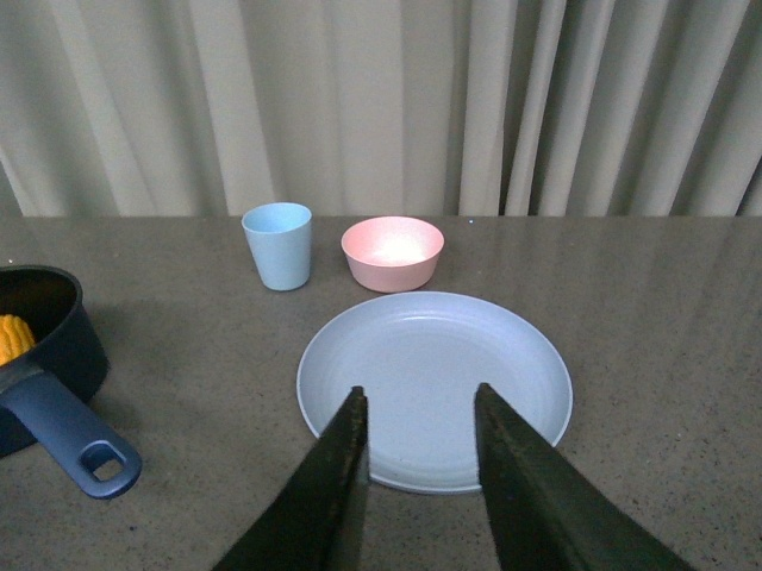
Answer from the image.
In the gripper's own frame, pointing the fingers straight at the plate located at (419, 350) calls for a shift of 2.7 cm to the right and 20.0 cm down.
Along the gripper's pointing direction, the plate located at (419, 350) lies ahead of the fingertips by 28.0 cm.
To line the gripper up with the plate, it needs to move 2.7 cm to the right.
